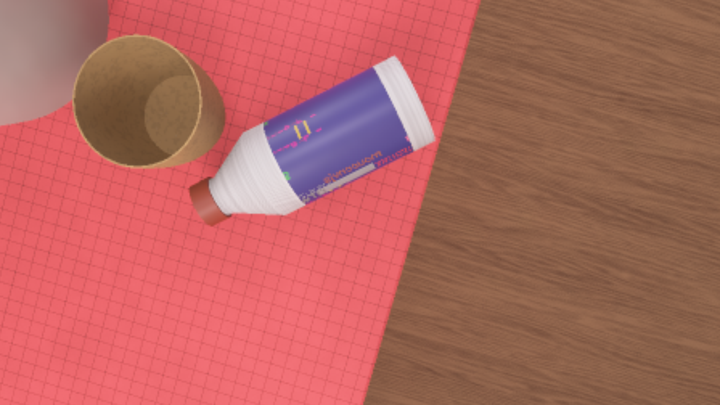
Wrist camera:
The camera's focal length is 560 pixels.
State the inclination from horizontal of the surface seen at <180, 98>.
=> about 0 deg
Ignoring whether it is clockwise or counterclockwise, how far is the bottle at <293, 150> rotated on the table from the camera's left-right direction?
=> about 26 deg
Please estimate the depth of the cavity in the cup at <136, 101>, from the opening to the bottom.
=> about 7.1 cm
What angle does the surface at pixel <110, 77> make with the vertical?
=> about 4 deg
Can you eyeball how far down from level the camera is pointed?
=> about 85 deg
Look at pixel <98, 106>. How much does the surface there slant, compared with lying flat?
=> about 87 deg
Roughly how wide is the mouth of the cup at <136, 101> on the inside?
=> about 7.4 cm
